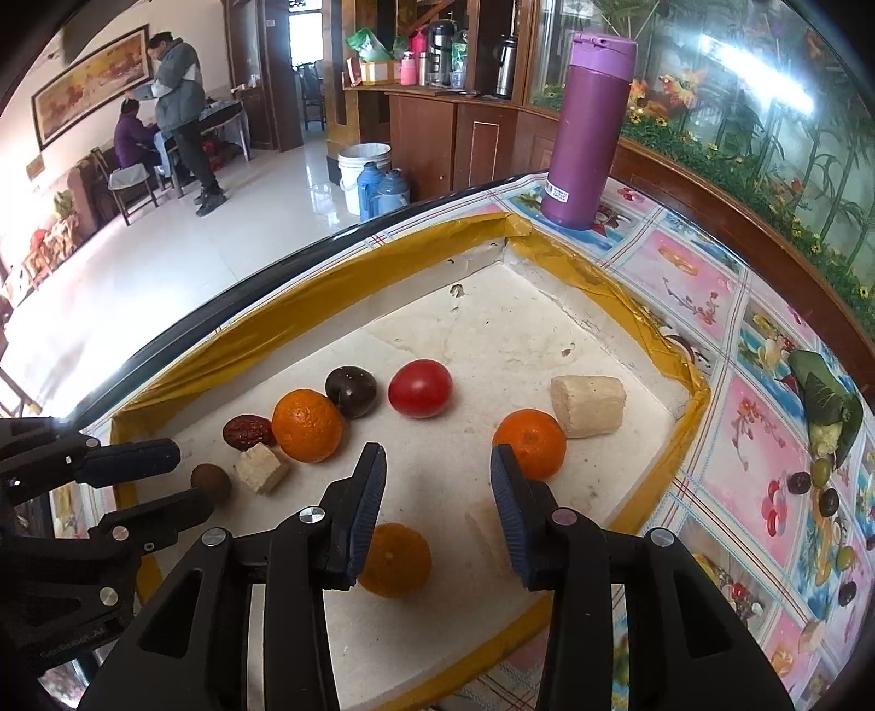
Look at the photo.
If the robot picked up the red tomato at (420, 389) and set it down at the purple flask, would the object move farther from the camera or closer to the camera?
(A) closer (B) farther
(B) farther

Left or right: in which direction does the red date need to move to be horizontally centred, with the camera kept still?
(A) left (B) right
(B) right

Which way across the photo must the small brown round fruit at (210, 483) be dragged so that it reaches the dark plum? Select right or left.
(A) right (B) left
(A) right

The red tomato at (420, 389) stays put; if you carried the small brown round fruit at (210, 483) there, would you move it right or left across the image?
(A) left (B) right
(B) right

For the purple flask, the stationary target, which direction must the red tomato at (420, 389) be moved horizontally in the image?
(A) left (B) right
(B) right

Relative to the purple flask, is the small brown round fruit at (210, 483) farther from or closer to the camera?
(A) closer (B) farther
(A) closer

Is the red date located up or down from the purple flask, as seen in the picture?
(A) down (B) up
(A) down

